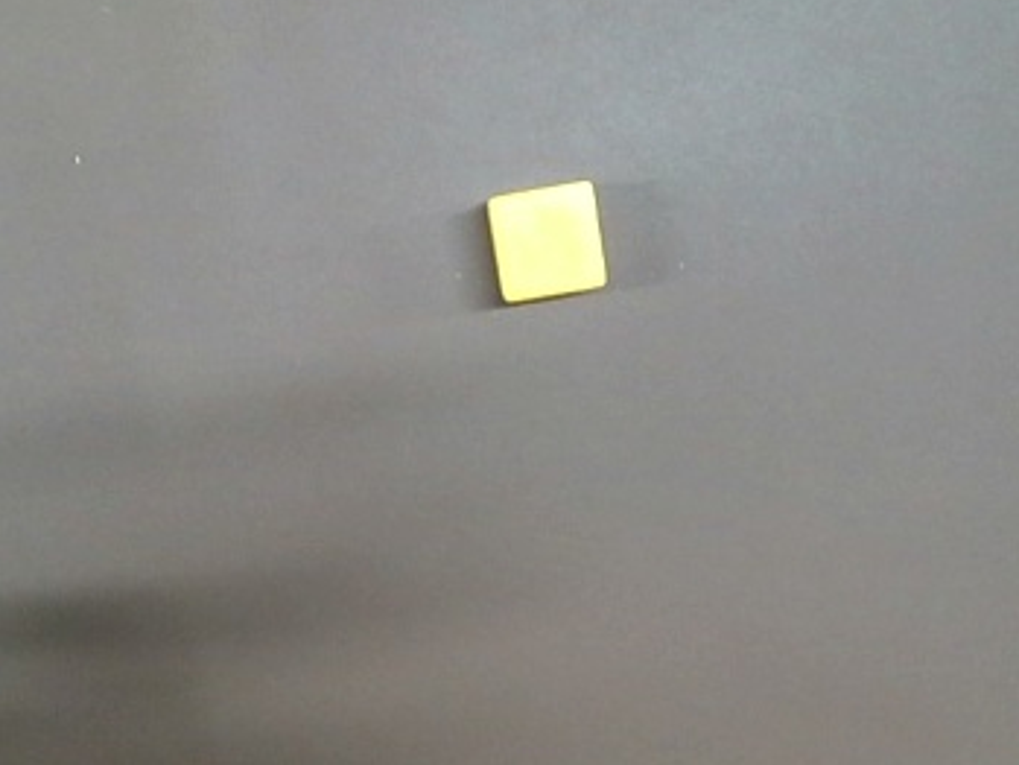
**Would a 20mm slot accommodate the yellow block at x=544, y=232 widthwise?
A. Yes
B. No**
B. No

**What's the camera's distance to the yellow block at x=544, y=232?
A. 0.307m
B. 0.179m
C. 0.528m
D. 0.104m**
C. 0.528m

